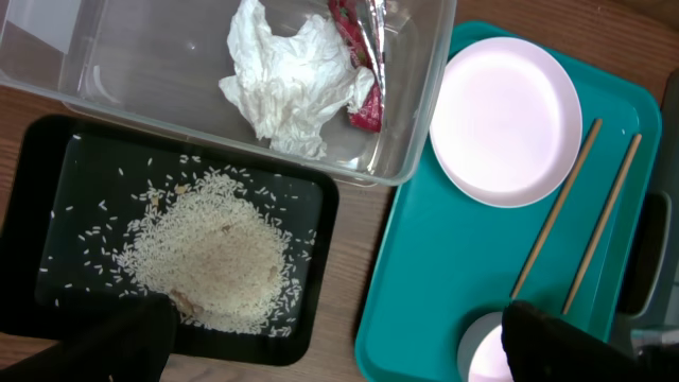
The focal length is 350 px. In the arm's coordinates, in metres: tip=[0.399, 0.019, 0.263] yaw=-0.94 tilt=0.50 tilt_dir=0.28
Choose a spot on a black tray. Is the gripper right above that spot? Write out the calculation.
Black tray: at (57, 184)
Going straight down, the gripper lands at: (290, 226)
Error right in the picture: about -0.217 m
Error up in the picture: about 0.038 m
Picture right, in the arm's axes = (cos(yaw), sin(yaw)) = (cos(-0.94), sin(-0.94)) = (0.590, -0.808)
Picture up, in the arm's axes = (-sin(yaw), cos(yaw)) = (0.808, 0.590)
Move = error right * picture right + error up * picture up = -0.217 * (0.590, -0.808) + 0.038 * (0.808, 0.590) = (-0.097, 0.198) m
Goal = tip + move = (0.399, 0.019) + (-0.097, 0.198) = (0.302, 0.217) m
Distance to move = sqrt((-0.097)^2 + 0.198^2) = 0.220 m
Lined up (within 0.02 m)? 0.220 >= 0.02, so no
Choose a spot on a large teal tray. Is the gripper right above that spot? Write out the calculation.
Large teal tray: at (458, 242)
Going straight down, the gripper lands at: (290, 226)
Error right in the picture: about 0.189 m
Error up in the picture: about -0.019 m
Picture right, in the arm's axes = (cos(yaw), sin(yaw)) = (cos(-0.94), sin(-0.94)) = (0.590, -0.808)
Picture up, in the arm's axes = (-sin(yaw), cos(yaw)) = (0.808, 0.590)
Move = error right * picture right + error up * picture up = 0.189 * (0.590, -0.808) + (-0.019) * (0.808, 0.590) = (0.096, -0.164) m
Goal = tip + move = (0.399, 0.019) + (0.096, -0.164) = (0.495, -0.145) m
Distance to move = sqrt(0.096^2 + (-0.164)^2) = 0.190 m
Lined up (within 0.02 m)? 0.190 >= 0.02, so no
